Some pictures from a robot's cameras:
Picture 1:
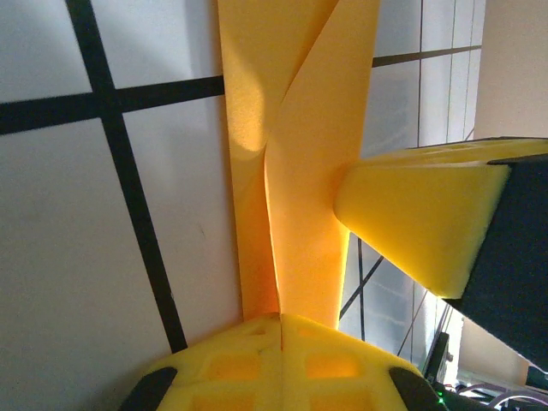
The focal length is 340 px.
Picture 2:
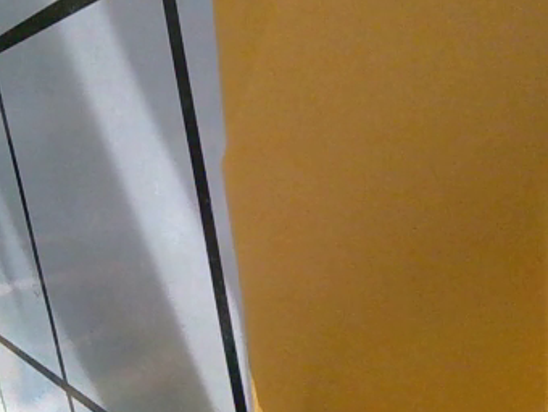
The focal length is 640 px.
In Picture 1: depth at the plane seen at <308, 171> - 10.2 cm.
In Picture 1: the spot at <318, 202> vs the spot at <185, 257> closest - The spot at <185, 257>.
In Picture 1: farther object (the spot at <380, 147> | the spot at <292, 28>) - The spot at <380, 147>.
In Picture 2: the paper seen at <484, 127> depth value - 5.7 cm.
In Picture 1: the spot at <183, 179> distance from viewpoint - 7.0 cm.
